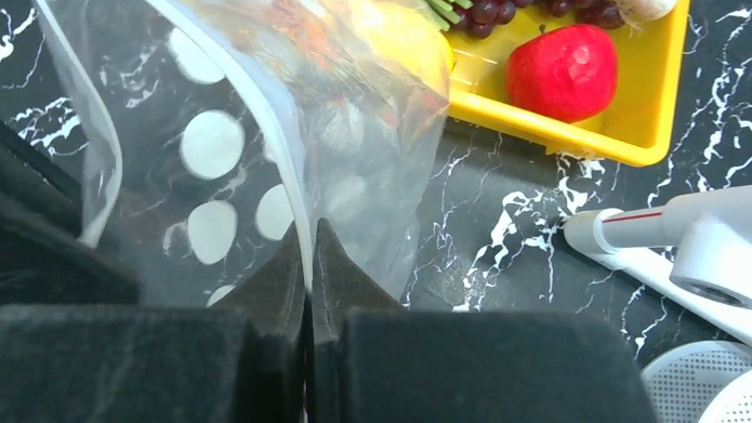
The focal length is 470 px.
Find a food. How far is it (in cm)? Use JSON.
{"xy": [562, 66], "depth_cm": 33.2}
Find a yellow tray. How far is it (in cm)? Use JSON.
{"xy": [625, 135], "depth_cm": 36.8}
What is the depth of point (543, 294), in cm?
37.6
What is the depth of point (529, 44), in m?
0.35
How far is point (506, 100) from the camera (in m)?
0.40
